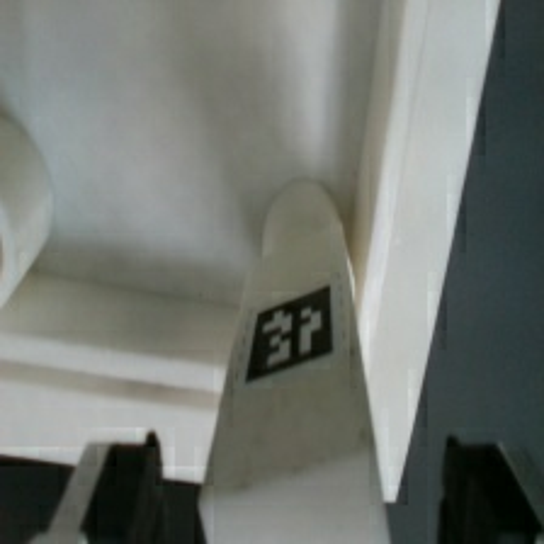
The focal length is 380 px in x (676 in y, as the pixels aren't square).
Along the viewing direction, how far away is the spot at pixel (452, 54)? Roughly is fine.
5 inches
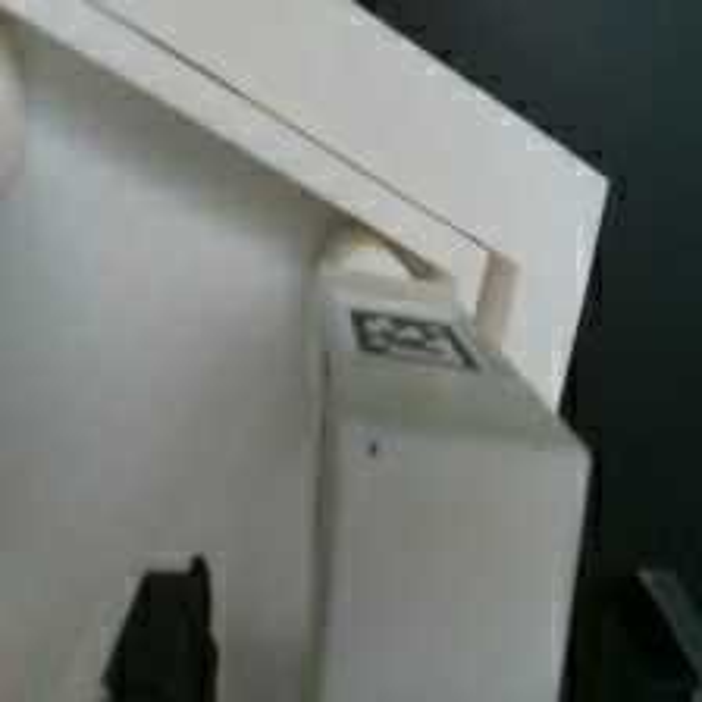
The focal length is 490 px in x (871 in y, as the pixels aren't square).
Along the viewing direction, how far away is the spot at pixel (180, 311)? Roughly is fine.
6 inches
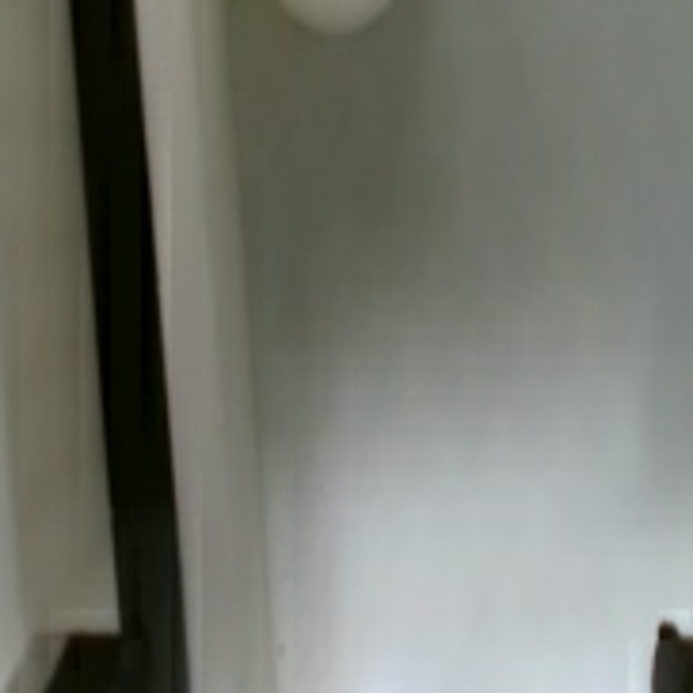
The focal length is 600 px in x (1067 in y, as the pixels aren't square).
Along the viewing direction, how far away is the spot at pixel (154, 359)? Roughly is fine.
4 inches
